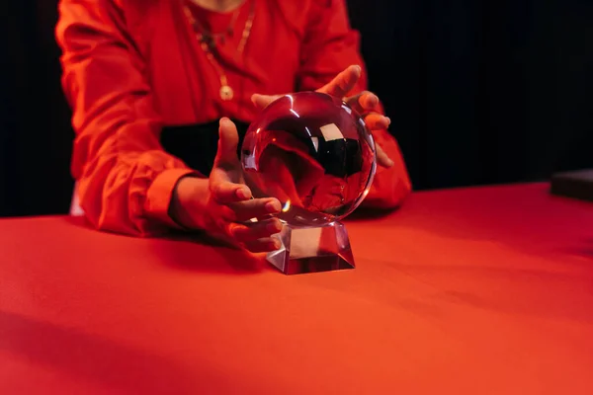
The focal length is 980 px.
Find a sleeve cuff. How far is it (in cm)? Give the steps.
Location: (164, 195)
Edges: (154, 218), (176, 169)
Apparent size = sqrt((176 - 154)**2 + (218 - 169)**2) = 54 px
Actual size ~ 6.1 cm
Distance = focal length * actual size / apparent size = 980 * 6.1 / 54 = 110.7 cm
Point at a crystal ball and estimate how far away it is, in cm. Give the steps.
Location: (309, 158)
Edges: (263, 110), (356, 206)
Apparent size = sqrt((356 - 263)**2 + (206 - 110)**2) = 134 px
Actual size ~ 12.2 cm
Distance = focal length * actual size / apparent size = 980 * 12.2 / 134 = 89.2 cm
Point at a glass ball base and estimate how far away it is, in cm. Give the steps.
Location: (312, 249)
Edges: (268, 253), (350, 247)
Apparent size = sqrt((350 - 268)**2 + (253 - 247)**2) = 82 px
Actual size ~ 8.2 cm
Distance = focal length * actual size / apparent size = 980 * 8.2 / 82 = 98.0 cm
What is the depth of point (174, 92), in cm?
138.2
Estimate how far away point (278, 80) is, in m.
1.450
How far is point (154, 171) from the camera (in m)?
1.152
